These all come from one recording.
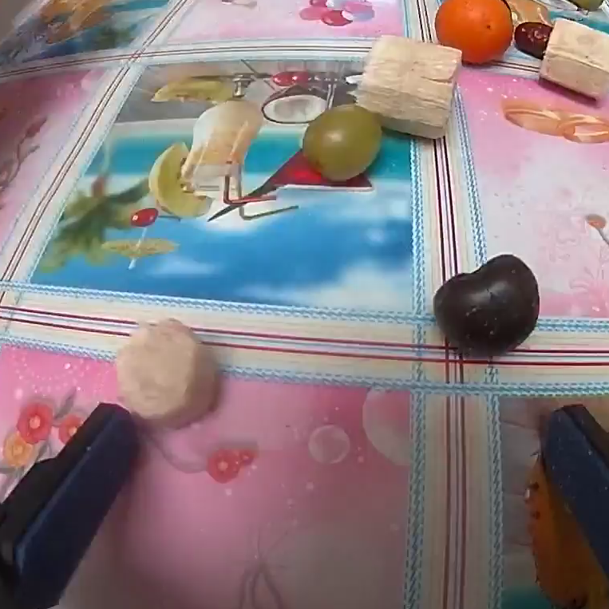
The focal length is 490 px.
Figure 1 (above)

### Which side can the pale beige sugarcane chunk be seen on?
left

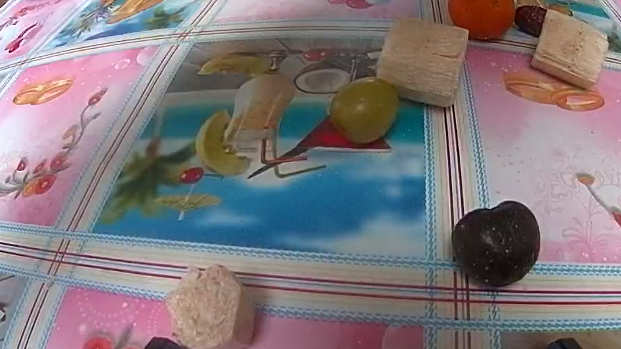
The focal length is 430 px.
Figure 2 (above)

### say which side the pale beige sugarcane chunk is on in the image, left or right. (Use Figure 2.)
right

